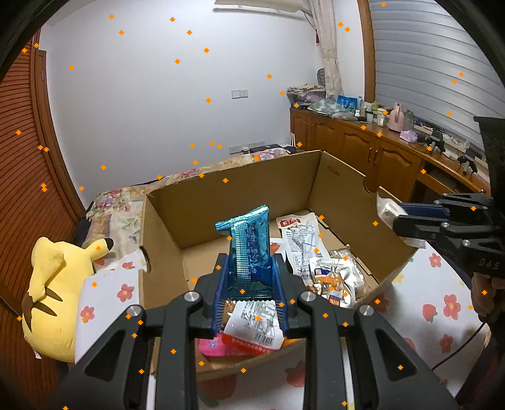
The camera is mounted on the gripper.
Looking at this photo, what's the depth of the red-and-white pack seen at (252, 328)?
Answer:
174 millimetres
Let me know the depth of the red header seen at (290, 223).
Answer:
352 millimetres
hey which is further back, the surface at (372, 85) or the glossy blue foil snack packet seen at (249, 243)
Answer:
the surface at (372, 85)
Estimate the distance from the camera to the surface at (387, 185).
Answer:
1152 millimetres
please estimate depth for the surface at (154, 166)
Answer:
1781 millimetres
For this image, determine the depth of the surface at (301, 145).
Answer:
2077 millimetres
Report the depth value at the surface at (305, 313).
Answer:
73 millimetres
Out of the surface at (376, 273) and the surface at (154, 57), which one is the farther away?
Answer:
the surface at (154, 57)
